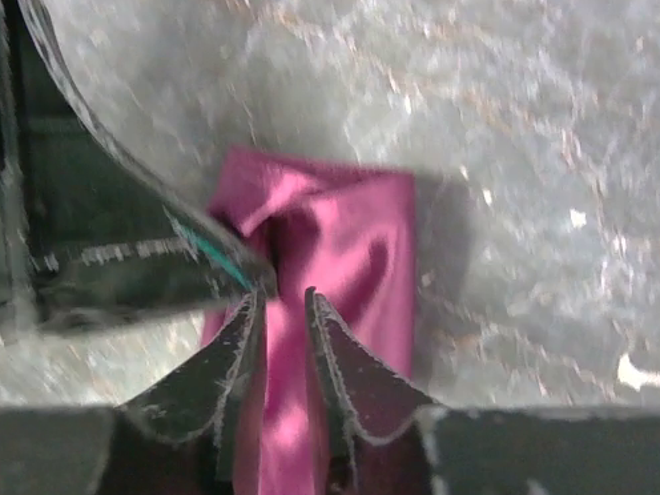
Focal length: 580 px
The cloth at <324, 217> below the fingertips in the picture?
no
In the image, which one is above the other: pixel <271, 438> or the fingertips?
the fingertips
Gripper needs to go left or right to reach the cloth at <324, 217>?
right
